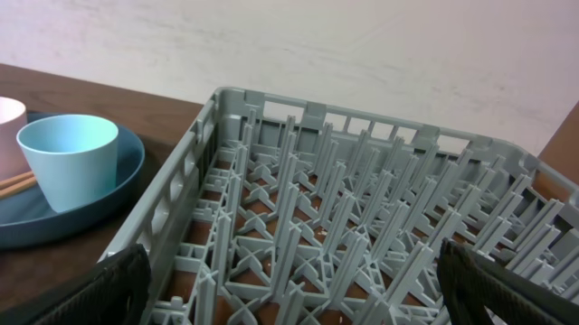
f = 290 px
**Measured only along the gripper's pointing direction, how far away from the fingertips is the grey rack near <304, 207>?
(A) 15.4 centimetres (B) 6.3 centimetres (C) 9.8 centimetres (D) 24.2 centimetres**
D

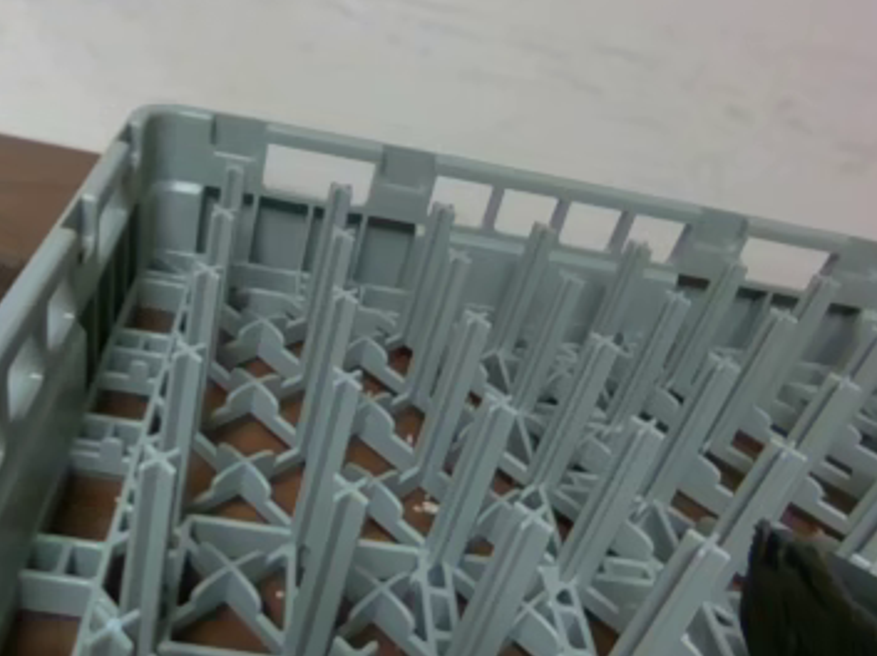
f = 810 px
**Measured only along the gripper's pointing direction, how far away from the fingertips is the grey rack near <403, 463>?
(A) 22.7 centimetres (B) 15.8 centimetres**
A

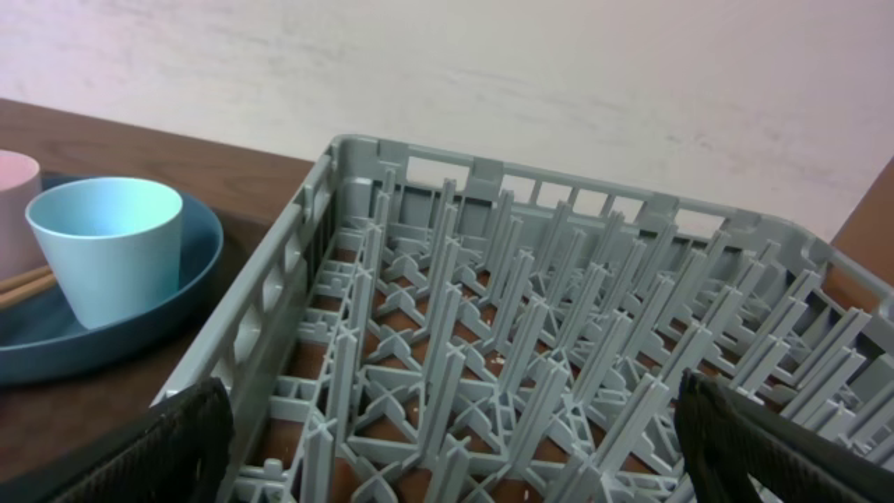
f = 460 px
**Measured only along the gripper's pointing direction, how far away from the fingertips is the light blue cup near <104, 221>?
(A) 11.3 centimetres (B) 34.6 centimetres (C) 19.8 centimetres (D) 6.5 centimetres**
C

